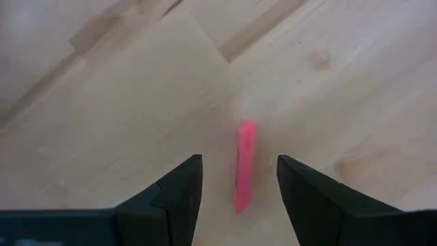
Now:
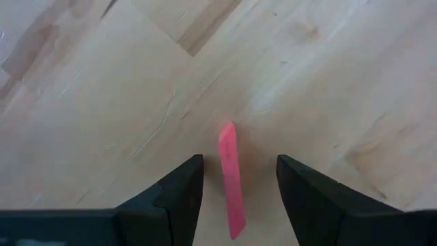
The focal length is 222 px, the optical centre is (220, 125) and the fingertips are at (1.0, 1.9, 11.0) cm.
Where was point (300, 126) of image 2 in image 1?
[302, 134]
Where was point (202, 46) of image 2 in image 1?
[238, 56]
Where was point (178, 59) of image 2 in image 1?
[217, 62]
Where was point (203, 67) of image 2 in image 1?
[235, 74]
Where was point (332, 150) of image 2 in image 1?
[324, 158]
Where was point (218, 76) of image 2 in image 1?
[245, 83]
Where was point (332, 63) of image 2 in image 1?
[336, 88]
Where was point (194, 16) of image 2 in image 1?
[237, 31]
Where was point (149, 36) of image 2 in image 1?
[197, 40]
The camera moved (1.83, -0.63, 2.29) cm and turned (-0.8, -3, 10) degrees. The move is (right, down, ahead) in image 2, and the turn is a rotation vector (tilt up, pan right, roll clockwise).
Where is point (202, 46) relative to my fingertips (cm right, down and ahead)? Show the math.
Match in image 1: (238, 56)
Lens distortion: small
With the camera's turn undone = (238, 56) rotated by (0.8, 3, -10) degrees = (237, 49)
Disparity in x = 237 - 202 = 35 px
Pixels from centre = 237 - 220 = 17 px
Depth = (focal length × move right - pixels from centre × move ahead) / disparity = (222 × 1.83 - 17 × 2.29) / 35 = (406.26 - 38.93) / 35 = 367.33 / 35 = 10.5 cm
Right of the camera = (x - centre x) × depth / focal length = (202 - 220) × 10.5 / 222 = -0.9 cm
Down from the camera = (y - centre y) × depth / focal length = (46 - 125) × 10.5 / 222 = -3.7 cm
From the fingertips = (right, down, depth) - fingertips = (-0.9, -3.7, 10.5) - (1.0, 1.9, 11.0) = (-1.9, -5.6, -0.5) cm
Would closing now pinch that exact spot? no
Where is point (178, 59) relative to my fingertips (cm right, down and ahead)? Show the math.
Match in image 1: (217, 62)
Lens distortion: small
With the camera's turn undone = (217, 62) rotated by (0.8, 3, -10) degrees = (217, 59)
Disparity in x = 217 - 178 = 39 px
Pixels from centre = 217 - 220 = -3 px
Depth = (focal length × move right - pixels from centre × move ahead) / disparity = (222 × 1.83 - (-3) × 2.29) / 39 = (406.26 - (-6.87)) / 39 = 413.13 / 39 = 10.6 cm
Right of the camera = (x - centre x) × depth / focal length = (178 - 220) × 10.6 / 222 = -2.0 cm
Down from the camera = (y - centre y) × depth / focal length = (59 - 125) × 10.6 / 222 = -3.2 cm
From the fingertips = (right, down, depth) - fingertips = (-2.0, -3.2, 10.6) - (1.0, 1.9, 11.0) = (-3.0, -5.1, -0.4) cm
Would closing now pinch that exact spot? no
